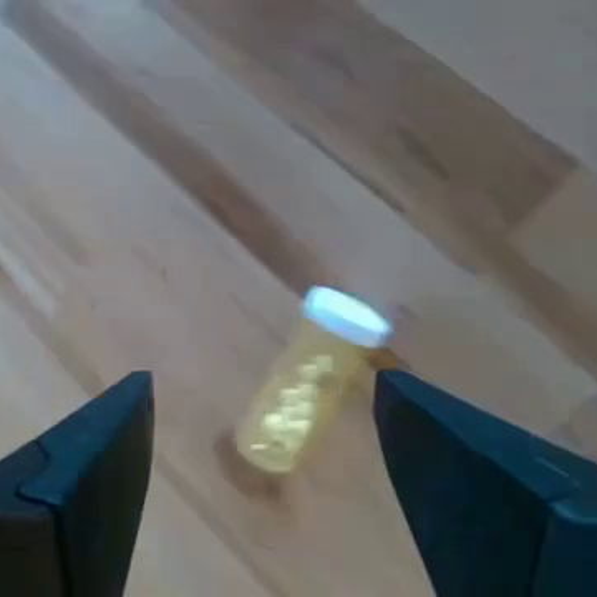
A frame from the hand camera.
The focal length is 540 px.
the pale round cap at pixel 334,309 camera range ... 17.6 cm.
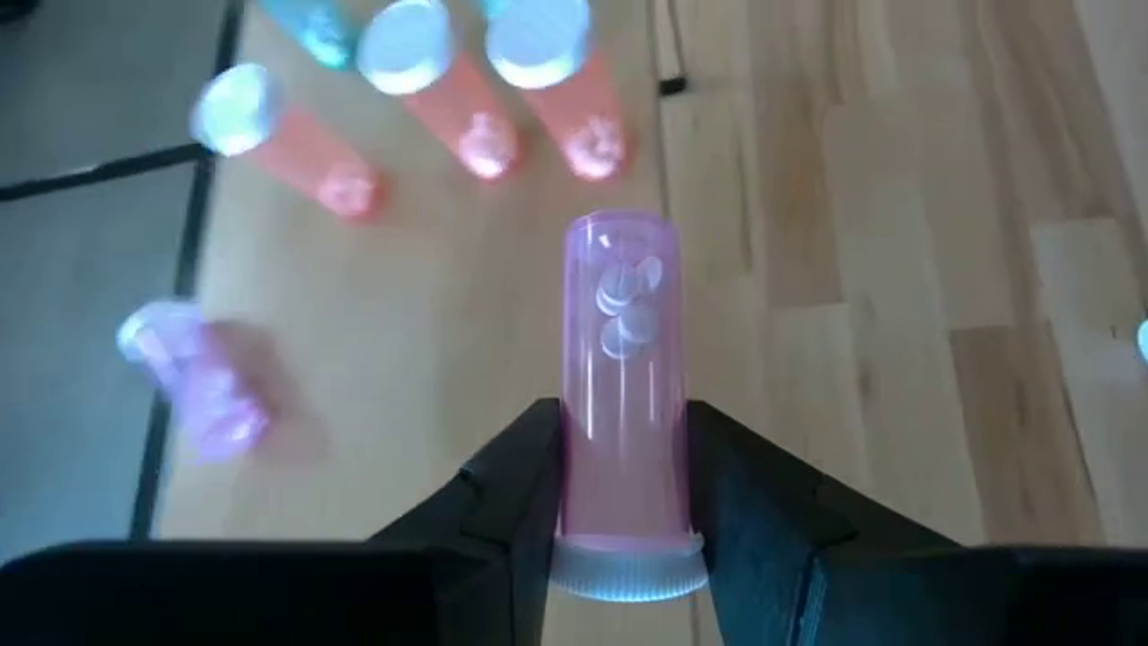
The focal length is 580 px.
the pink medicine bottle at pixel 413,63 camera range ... 15.6 cm.
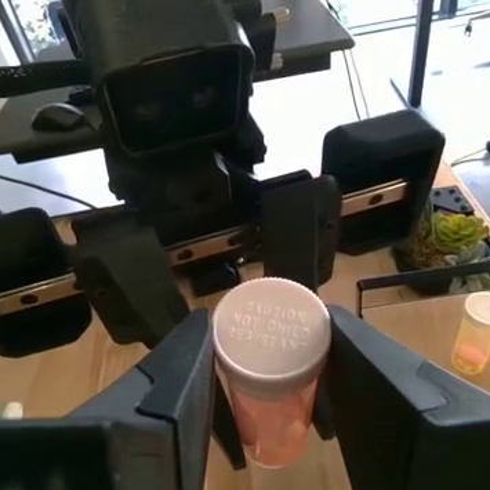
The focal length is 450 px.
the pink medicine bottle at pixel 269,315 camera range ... 9.7 cm.
